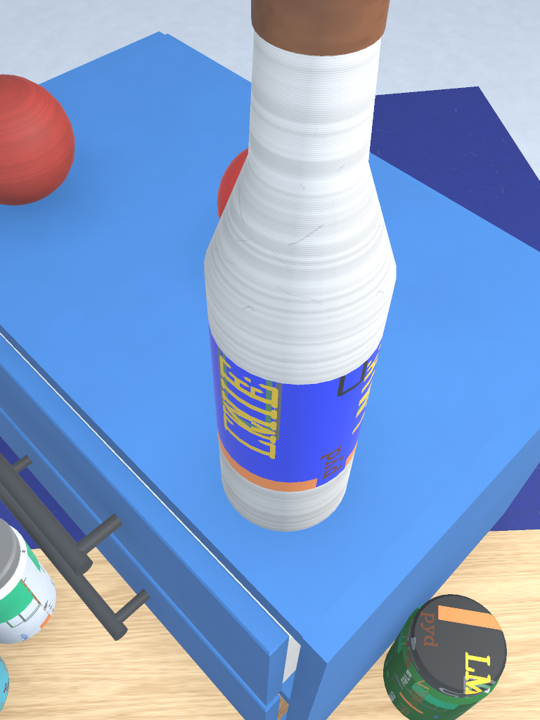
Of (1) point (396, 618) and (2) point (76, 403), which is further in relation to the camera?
(1) point (396, 618)

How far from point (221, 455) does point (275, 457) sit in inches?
1.73

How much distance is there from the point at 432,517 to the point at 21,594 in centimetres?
31.2

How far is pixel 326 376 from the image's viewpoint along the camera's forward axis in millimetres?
212

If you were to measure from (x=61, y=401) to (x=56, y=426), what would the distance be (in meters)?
0.015

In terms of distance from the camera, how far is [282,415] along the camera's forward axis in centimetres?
22.8

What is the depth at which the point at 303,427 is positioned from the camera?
0.234 meters

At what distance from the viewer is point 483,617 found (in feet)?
1.447

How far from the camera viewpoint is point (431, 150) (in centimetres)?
91.5

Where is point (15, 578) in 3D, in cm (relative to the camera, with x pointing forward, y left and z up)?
(46.3, 17.3, -14.8)

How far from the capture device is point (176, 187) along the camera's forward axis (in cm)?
44.6

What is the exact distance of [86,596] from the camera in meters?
0.476

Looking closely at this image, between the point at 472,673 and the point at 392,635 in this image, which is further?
the point at 392,635

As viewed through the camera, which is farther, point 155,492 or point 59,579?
point 59,579

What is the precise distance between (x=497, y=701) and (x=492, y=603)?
73 millimetres

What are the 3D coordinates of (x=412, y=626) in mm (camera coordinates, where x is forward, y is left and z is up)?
(439, -92, -171)

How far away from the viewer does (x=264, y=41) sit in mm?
148
